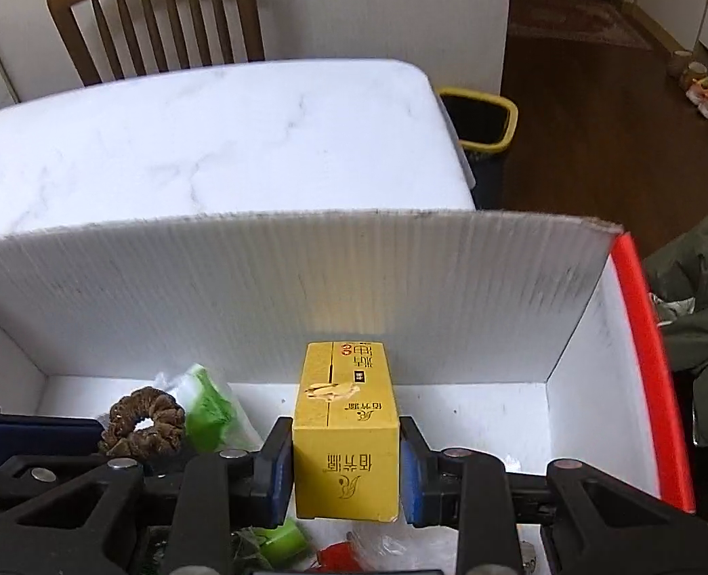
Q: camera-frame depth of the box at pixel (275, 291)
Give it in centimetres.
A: 18.7
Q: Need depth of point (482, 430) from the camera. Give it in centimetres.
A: 22.0
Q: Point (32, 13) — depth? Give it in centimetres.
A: 92.4
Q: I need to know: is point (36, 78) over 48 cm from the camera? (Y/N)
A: Y
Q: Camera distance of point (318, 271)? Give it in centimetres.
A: 17.8
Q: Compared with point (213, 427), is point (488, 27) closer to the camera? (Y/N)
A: N
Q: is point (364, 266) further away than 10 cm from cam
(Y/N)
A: Y
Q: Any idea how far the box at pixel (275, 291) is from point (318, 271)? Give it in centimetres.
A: 2.0
